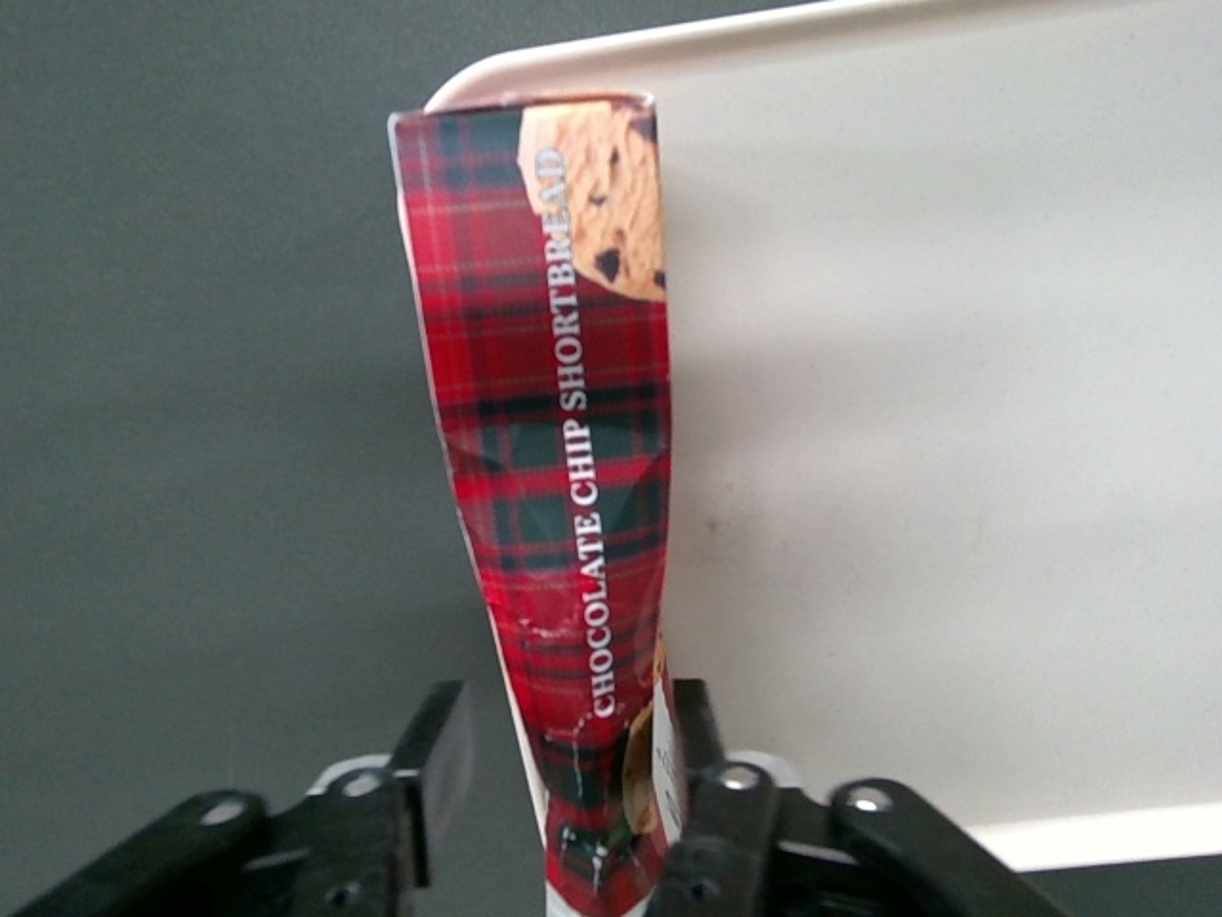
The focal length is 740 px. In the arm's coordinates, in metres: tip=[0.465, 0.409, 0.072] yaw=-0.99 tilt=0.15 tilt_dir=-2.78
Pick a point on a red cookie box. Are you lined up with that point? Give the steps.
Red cookie box: pixel (564, 497)
Spot straight below the gripper: (561, 705)
Error right in the picture ≈ 0.005 m
Error up in the picture ≈ 0.057 m
Picture right, in the arm's axes = (cos(yaw), sin(yaw)) = (cos(-0.99), sin(-0.99)) = (0.549, -0.836)
Picture up, in the arm's axes = (-sin(yaw), cos(yaw)) = (0.836, 0.549)
Move = error right * picture right + error up * picture up = 0.005 * (0.549, -0.836) + 0.057 * (0.836, 0.549) = (0.050, 0.027) m
Goal = tip + move = (0.465, 0.409) + (0.050, 0.027) = (0.515, 0.436) m
Distance to move = sqrt(0.050^2 + 0.027^2) = 0.057 m
Lined up (within 0.02 m)? 0.057 >= 0.02, so no
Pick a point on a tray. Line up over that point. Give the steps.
Tray: pixel (955, 421)
Spot straight below the gripper: (561, 705)
Error right in the picture ≈ 0.098 m
Error up in the picture ≈ 0.053 m
Picture right, in the arm's axes = (cos(yaw), sin(yaw)) = (cos(-0.99), sin(-0.99)) = (0.549, -0.836)
Picture up, in the arm's axes = (-sin(yaw), cos(yaw)) = (0.836, 0.549)
Move = error right * picture right + error up * picture up = 0.098 * (0.549, -0.836) + 0.053 * (0.836, 0.549) = (0.098, -0.053) m
Goal = tip + move = (0.465, 0.409) + (0.098, -0.053) = (0.563, 0.356) m
Distance to move = sqrt(0.098^2 + (-0.053)^2) = 0.111 m
Lined up to begin with (within 0.02 m)? 0.111 >= 0.02, so no
